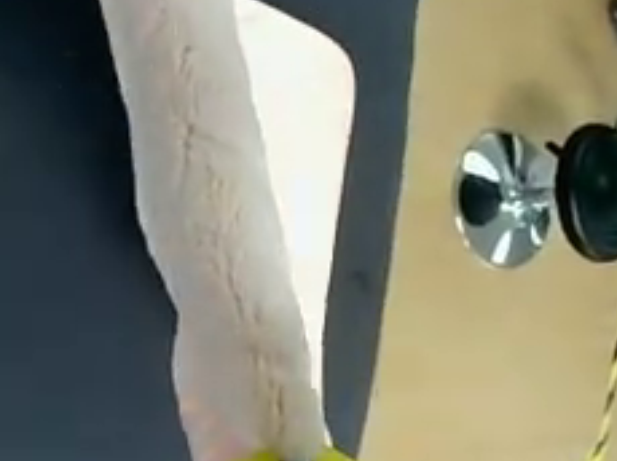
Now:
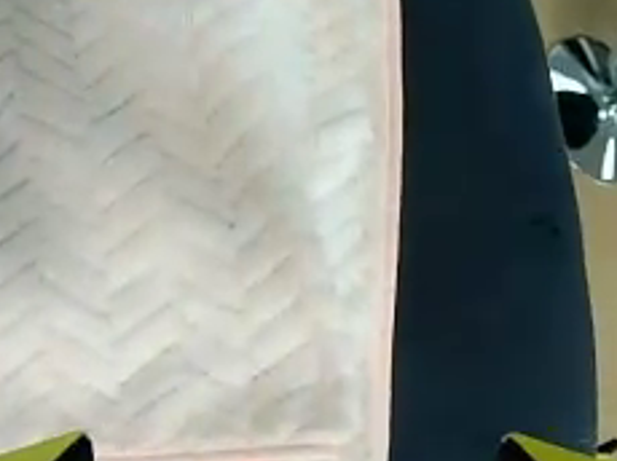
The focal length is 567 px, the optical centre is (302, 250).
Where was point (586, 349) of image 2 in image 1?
[365, 368]
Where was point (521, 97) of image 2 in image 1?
[371, 191]
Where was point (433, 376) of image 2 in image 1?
hidden
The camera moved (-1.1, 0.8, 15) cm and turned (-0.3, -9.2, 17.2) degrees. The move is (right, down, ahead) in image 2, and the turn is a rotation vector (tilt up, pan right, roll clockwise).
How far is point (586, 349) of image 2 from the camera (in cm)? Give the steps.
In image 1: (365, 368)
Lens distortion: too large to triangulate
Depth ~ 28.0 cm
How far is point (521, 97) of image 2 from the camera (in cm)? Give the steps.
In image 1: (371, 191)
Lens distortion: too large to triangulate
Depth ~ 27.9 cm
